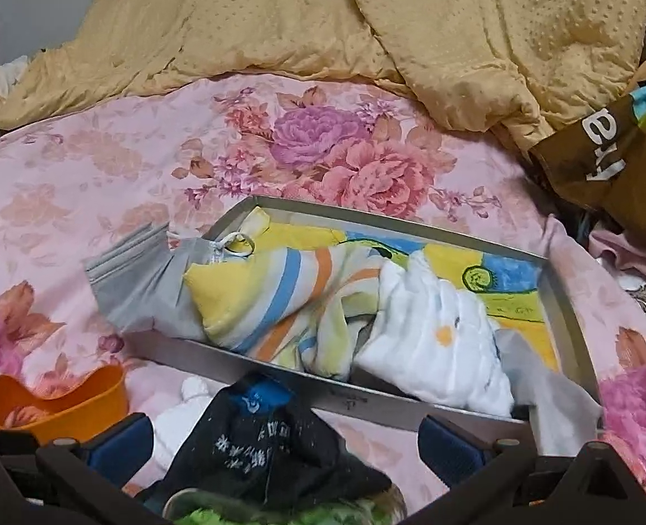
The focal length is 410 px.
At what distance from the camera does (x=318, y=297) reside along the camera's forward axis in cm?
28.0

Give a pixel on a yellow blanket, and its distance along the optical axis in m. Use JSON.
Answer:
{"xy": [337, 6], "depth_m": 0.650}

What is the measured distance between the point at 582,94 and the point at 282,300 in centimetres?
54.9

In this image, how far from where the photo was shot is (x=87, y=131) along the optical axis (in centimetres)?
46.7

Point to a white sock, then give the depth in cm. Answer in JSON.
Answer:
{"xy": [437, 348], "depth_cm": 23.8}

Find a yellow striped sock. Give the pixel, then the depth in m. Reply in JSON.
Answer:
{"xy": [254, 293], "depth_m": 0.261}

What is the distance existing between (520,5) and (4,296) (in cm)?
91.7

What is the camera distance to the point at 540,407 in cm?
21.6

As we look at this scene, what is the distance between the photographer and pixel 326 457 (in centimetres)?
17.2

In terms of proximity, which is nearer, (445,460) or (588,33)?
(445,460)

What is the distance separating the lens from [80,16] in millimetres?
935

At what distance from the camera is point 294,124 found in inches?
21.98

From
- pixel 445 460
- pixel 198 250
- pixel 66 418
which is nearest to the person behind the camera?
pixel 445 460

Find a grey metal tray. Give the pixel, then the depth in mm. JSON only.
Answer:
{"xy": [566, 320], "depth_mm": 340}

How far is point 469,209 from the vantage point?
0.504 meters

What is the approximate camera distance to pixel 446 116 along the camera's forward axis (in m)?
0.546

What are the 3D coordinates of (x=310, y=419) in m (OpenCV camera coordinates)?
(-0.006, 0.079, 0.200)

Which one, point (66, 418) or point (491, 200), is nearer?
point (66, 418)

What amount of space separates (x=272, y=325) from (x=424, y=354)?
100 millimetres

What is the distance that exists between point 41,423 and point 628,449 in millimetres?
391

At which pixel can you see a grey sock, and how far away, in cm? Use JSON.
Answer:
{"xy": [146, 292], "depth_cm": 26.2}

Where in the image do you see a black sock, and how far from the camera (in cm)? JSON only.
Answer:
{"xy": [269, 449], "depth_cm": 19.5}

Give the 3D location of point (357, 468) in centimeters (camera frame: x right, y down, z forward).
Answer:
(1.8, 9.7, 17.9)
